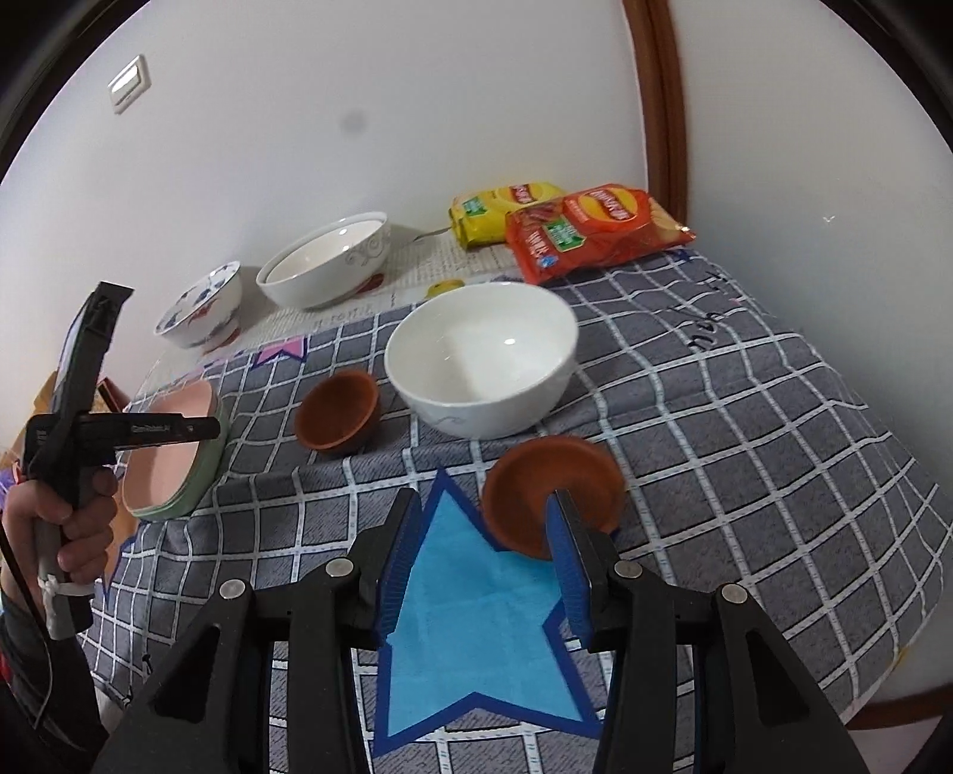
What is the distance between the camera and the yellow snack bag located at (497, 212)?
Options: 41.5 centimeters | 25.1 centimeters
41.5 centimeters
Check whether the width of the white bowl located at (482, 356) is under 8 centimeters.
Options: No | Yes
No
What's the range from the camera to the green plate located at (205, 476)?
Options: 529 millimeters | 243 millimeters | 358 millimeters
243 millimeters
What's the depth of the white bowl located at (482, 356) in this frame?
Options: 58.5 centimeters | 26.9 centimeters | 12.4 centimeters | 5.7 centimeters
26.9 centimeters
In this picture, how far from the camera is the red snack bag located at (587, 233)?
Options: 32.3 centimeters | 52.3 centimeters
32.3 centimeters
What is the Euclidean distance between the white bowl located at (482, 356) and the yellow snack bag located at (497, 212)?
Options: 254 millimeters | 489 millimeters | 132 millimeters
254 millimeters
